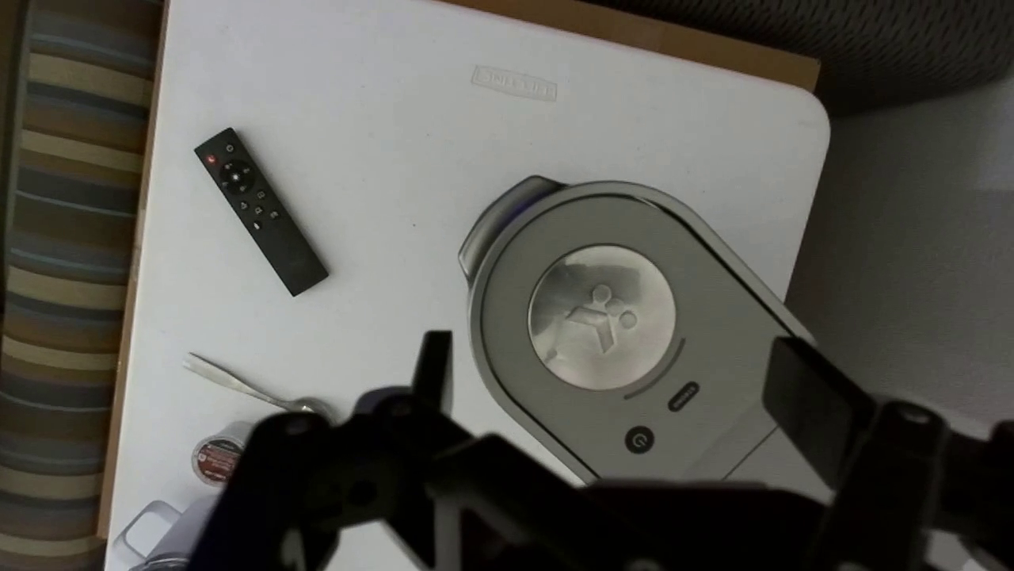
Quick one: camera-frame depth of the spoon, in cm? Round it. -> Somewhere near 55 cm.
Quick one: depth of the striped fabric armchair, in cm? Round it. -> Somewhere near 53 cm.
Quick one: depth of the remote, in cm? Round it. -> Somewhere near 51 cm.
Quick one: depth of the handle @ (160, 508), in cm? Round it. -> Somewhere near 57 cm.
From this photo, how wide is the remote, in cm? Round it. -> Around 4 cm, I'd say.
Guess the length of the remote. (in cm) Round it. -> Estimated 15 cm.
